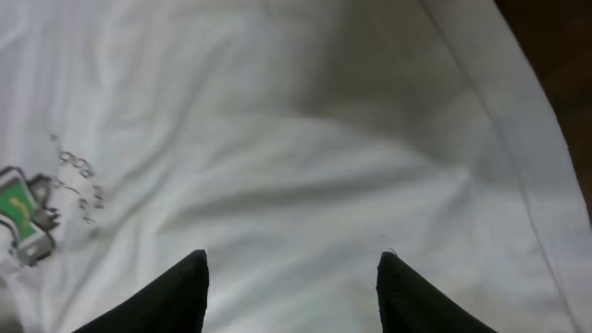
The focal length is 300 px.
### Work out how much the end effector should move sideways and vertically to point at the white cloth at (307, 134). Measure in mm. Leave out the unit. Use signs: + is left and down.
-7, -18

### If we only count the gripper's forward direction, how far is the white cloth from the fingertips? Measure in mm. Leave out the unit.
83

